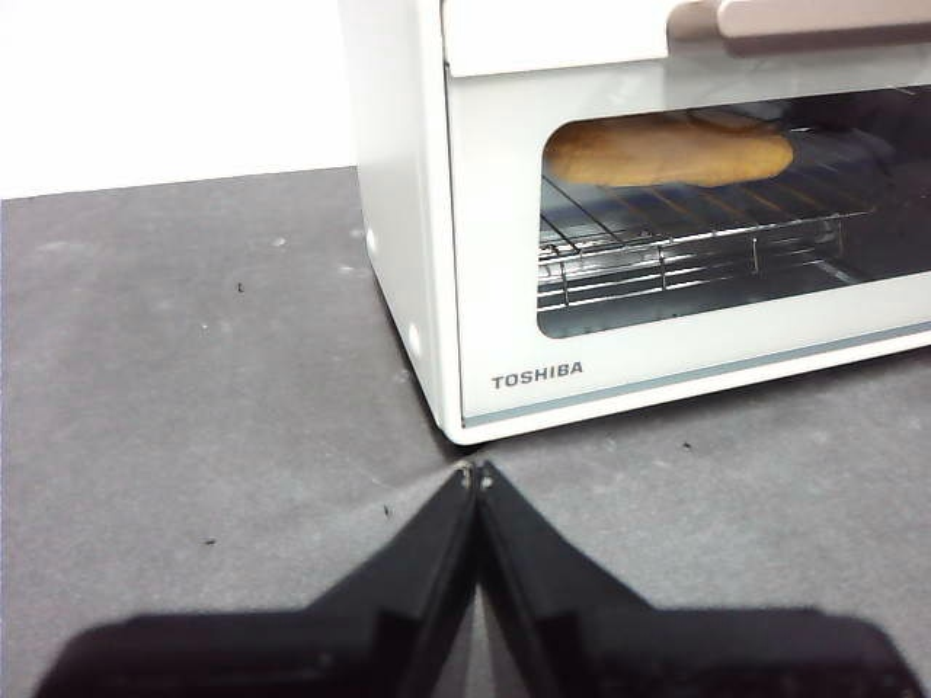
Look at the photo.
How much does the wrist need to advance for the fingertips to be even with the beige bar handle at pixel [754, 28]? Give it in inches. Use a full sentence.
Ignoring sideways offset, the beige bar handle at pixel [754, 28] is ahead of the fingertips along the gripper's pointing direction by 4.3 inches.
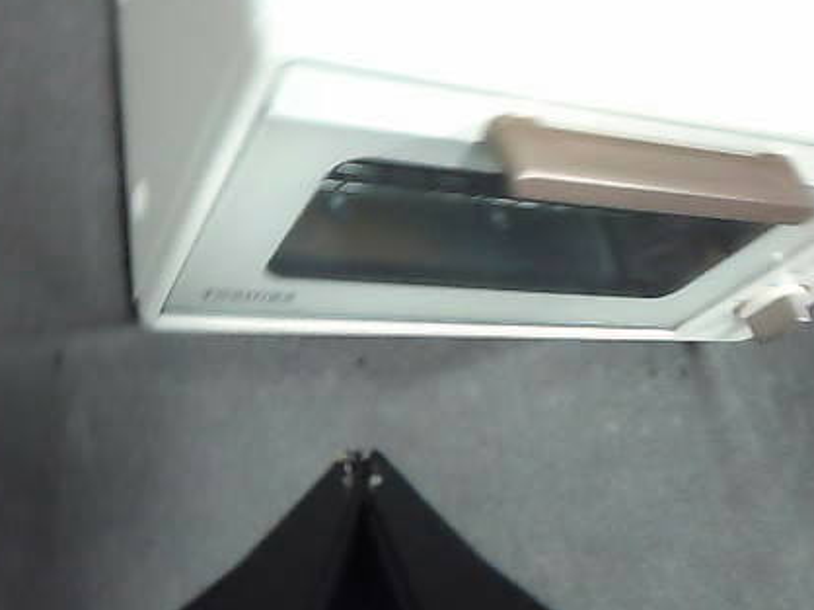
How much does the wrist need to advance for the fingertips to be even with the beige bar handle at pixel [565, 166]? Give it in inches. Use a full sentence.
Ignoring sideways offset, the beige bar handle at pixel [565, 166] is ahead of the fingertips along the gripper's pointing direction by 6.8 inches.
